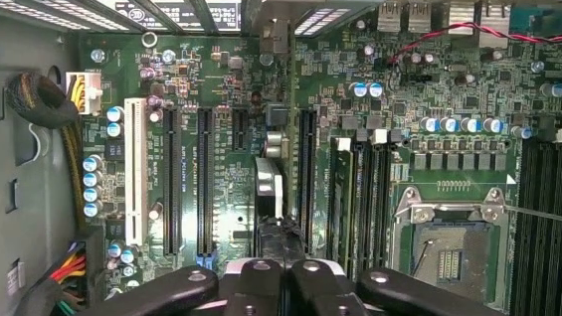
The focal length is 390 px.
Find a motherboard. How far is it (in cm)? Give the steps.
Location: (397, 149)
Endpoints: (84, 143), (523, 165)
Span in the image = √((523 - 84)² + (165 - 143)²) = 440 px
Real span ≈ 27.5 cm
Depth = focal length · real span / span in the image = 390 · 27.5 / 440 = 24.4 cm
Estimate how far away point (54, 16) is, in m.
0.171
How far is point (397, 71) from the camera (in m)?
0.239
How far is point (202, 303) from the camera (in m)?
0.094
